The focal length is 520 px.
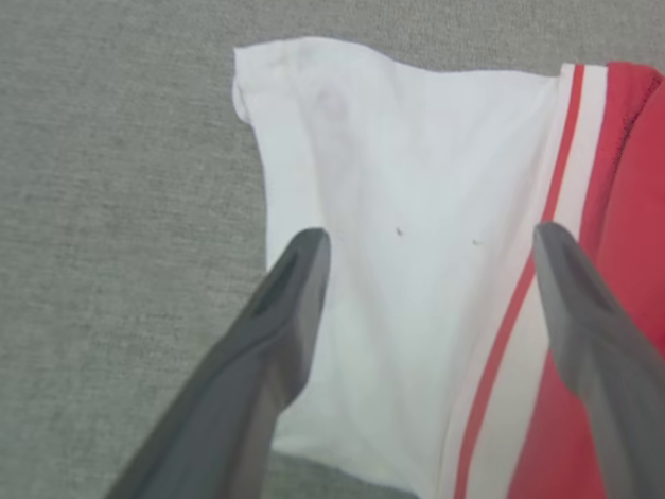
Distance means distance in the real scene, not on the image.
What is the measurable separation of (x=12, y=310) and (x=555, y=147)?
171 millimetres

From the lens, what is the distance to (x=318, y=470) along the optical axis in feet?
0.490

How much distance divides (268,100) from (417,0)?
0.084 meters

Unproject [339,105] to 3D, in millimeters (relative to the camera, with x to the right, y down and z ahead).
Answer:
(2, -50, 180)

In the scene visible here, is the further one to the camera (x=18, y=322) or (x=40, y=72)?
(x=40, y=72)

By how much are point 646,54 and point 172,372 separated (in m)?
0.214

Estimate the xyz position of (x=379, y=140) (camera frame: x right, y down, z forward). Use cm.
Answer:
(1.6, -3.8, 17.8)

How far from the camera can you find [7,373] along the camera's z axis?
163 millimetres

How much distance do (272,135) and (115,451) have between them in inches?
3.92

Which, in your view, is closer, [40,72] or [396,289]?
[396,289]

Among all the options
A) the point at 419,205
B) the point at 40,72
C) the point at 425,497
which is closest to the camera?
the point at 425,497

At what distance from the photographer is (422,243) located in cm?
16.7

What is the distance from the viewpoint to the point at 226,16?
8.16 inches

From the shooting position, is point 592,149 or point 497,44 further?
point 497,44

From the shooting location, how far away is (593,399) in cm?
7.1

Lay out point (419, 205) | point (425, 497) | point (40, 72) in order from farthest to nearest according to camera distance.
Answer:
point (40, 72) → point (419, 205) → point (425, 497)

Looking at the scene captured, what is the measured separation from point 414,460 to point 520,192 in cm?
8.8

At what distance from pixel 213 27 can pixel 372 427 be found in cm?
15.6

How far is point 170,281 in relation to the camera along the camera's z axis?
16.8 cm

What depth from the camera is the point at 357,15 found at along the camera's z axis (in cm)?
20.6

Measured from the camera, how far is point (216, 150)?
18.3 cm

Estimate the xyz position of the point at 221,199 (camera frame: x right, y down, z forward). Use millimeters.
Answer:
(-34, -17, 177)

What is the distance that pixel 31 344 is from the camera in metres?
0.165
